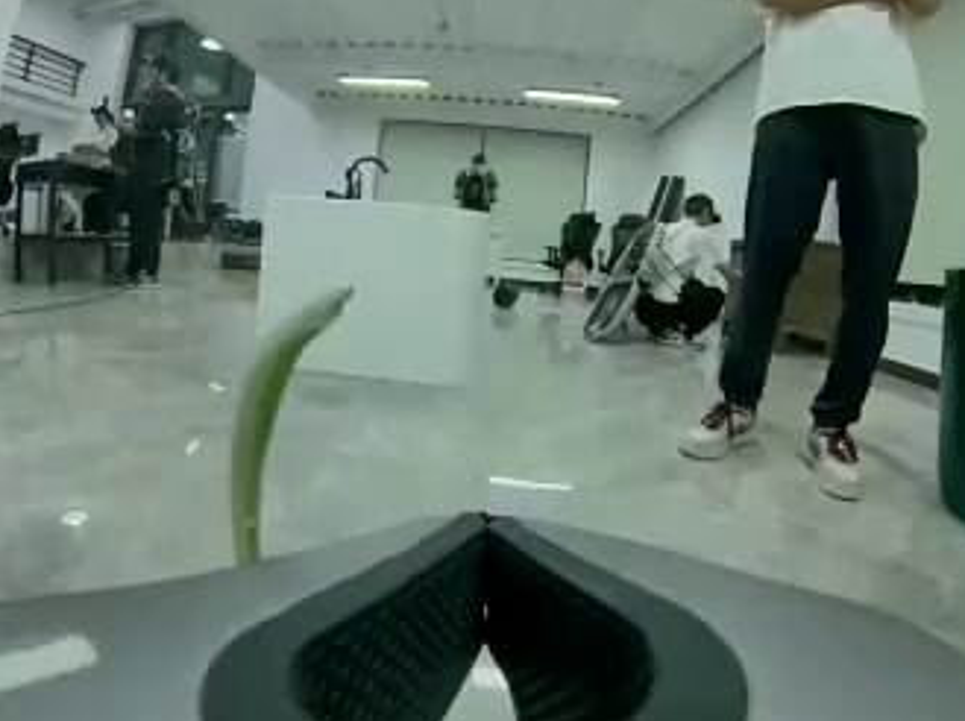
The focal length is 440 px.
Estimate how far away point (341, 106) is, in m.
5.176
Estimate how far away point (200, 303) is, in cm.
239.7
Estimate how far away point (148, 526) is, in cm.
51.2
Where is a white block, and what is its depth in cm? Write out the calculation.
Pixel: (415, 262)
Endpoints: (259, 283), (487, 297)
Apparent size = sqrt((487 - 259)**2 + (297 - 283)**2) = 228 px
Actual size ~ 74.4 cm
Depth = focal length * actual size / apparent size = 440 * 74.4 / 228 = 143.6 cm
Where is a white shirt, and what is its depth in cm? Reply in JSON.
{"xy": [852, 54], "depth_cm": 72.7}
